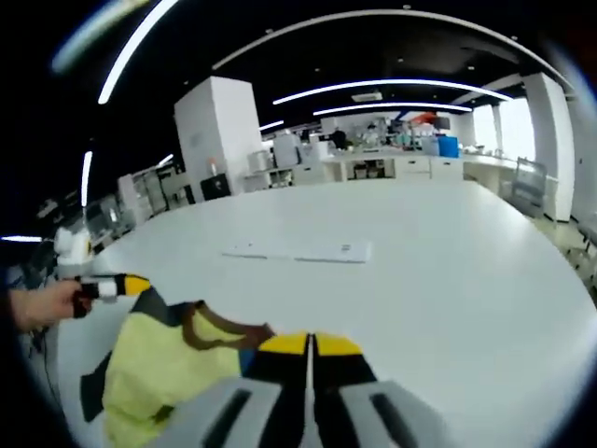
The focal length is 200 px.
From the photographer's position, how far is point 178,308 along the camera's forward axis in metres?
0.251

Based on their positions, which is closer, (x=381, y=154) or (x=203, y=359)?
(x=203, y=359)

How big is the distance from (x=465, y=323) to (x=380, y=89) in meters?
6.468

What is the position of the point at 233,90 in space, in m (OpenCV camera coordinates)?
(-1.180, -2.441, 2.279)

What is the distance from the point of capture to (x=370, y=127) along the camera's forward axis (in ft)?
16.999

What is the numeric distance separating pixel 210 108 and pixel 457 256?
312.8 centimetres

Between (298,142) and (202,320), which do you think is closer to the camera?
(202,320)

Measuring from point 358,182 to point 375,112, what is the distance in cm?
616.4

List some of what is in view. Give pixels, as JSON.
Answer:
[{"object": "garment", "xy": [163, 369]}]

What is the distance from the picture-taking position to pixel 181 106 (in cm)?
215.0

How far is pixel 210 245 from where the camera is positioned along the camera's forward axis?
46.6cm

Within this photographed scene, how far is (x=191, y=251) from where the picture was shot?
463 mm

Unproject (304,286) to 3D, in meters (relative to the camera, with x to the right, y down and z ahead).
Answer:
(-0.004, 0.061, 0.266)

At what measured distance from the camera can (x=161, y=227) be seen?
88.3 centimetres

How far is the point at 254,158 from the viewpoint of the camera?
2.406 metres

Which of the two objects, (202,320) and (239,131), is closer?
(202,320)

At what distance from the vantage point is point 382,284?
9.29 inches

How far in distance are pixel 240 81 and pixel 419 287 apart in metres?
3.740
